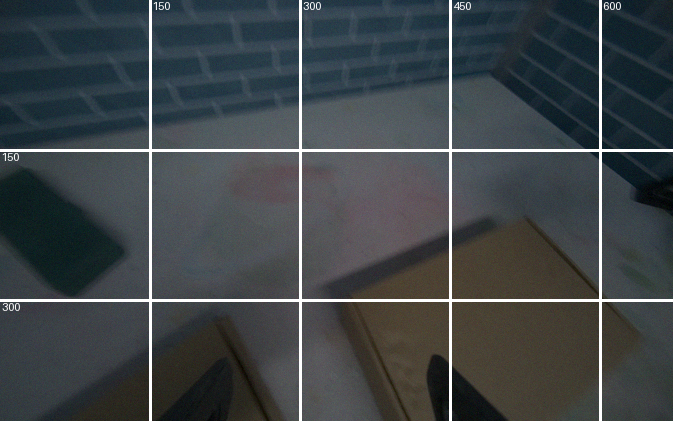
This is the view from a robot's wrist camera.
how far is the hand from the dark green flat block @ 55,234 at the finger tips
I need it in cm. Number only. 35.8
